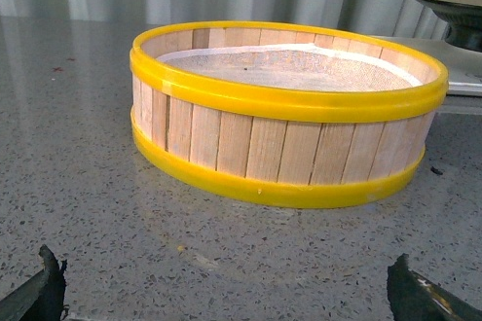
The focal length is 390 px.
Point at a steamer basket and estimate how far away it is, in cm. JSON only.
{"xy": [260, 144], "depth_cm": 20.9}
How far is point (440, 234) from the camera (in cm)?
21.0
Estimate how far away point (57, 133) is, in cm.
30.0
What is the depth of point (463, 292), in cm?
17.4
